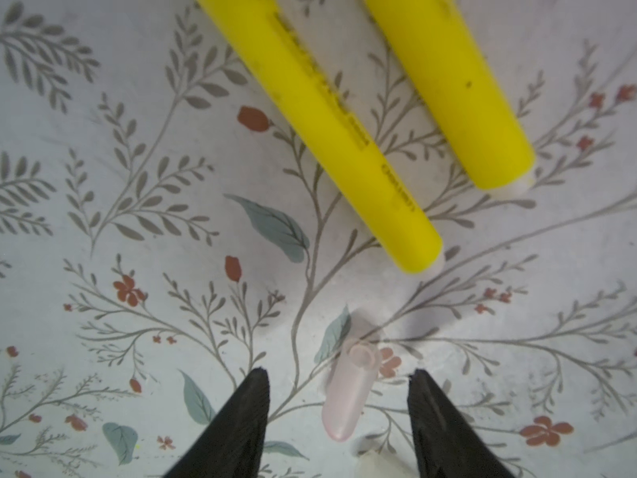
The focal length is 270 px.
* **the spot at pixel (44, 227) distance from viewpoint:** 11.1 cm
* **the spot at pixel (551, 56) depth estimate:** 6.3 cm
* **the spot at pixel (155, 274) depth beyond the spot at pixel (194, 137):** 2.3 cm
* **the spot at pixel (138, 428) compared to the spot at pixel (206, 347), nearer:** the spot at pixel (206, 347)
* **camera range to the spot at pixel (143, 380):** 13.5 cm
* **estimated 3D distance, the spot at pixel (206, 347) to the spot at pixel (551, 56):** 15.1 cm
